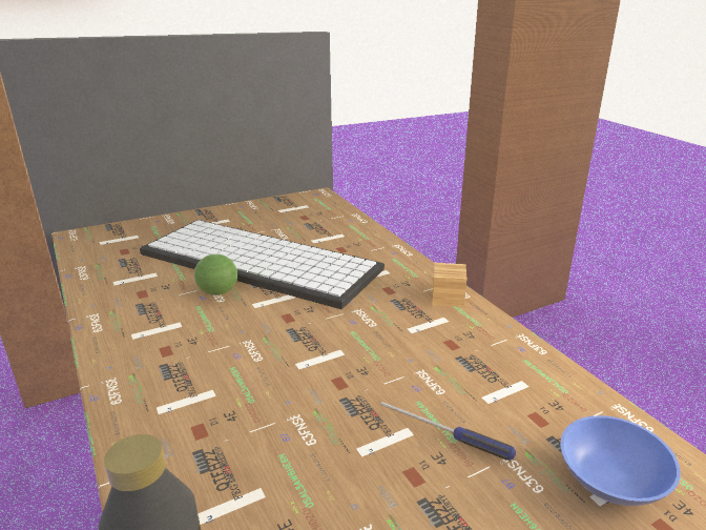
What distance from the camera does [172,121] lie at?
1.02m

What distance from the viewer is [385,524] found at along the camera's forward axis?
47.7 cm

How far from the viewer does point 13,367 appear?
6.056 feet

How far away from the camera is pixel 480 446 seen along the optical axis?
1.774ft

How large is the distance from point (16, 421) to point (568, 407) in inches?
71.76

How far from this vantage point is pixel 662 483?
1.594 ft

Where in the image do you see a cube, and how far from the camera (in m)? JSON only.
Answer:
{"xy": [449, 284], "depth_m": 0.768}

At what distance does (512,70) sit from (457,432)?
156.6 cm

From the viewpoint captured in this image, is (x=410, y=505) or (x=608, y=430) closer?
(x=410, y=505)

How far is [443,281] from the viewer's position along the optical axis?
2.517ft

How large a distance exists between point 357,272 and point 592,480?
0.43 m

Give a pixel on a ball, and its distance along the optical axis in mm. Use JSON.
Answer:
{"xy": [215, 274], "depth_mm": 782}

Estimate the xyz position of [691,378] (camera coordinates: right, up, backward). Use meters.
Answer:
(1.215, -0.406, -1.986)

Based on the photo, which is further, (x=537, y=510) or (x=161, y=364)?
(x=161, y=364)

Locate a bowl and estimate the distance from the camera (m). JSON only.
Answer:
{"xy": [620, 461], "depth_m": 0.524}

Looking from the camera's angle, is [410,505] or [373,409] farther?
[373,409]

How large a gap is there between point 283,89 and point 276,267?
1.322ft

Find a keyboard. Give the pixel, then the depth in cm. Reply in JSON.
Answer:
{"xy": [270, 262], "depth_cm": 86.9}

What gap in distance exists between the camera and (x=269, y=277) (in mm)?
831

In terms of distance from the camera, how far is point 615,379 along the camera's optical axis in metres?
1.99

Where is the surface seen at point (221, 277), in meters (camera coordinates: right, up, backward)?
(-0.175, -0.016, -0.785)
